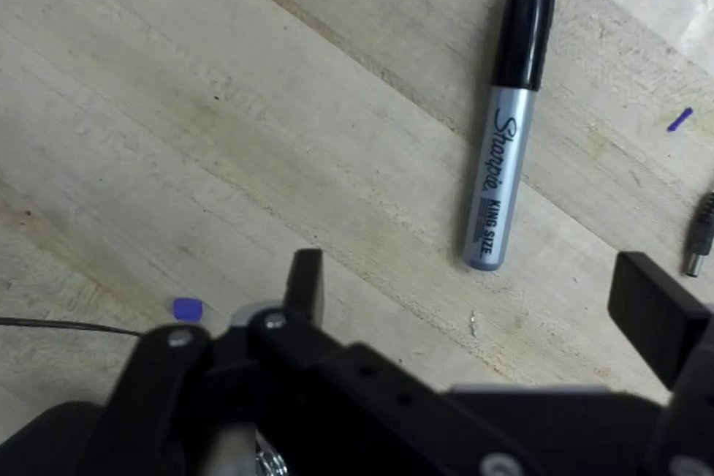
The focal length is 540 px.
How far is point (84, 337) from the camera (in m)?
0.308
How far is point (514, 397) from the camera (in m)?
0.095
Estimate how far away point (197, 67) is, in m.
0.271
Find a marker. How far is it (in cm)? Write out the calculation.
Pixel: (529, 5)
Endpoints: (486, 118), (529, 126)
Apparent size = √((529 - 486)² + (126 - 118)²) = 44 px
True size ≈ 1.9 cm
Depth = focal length × true size / apparent size = 540 × 1.9 / 44 = 23.3 cm
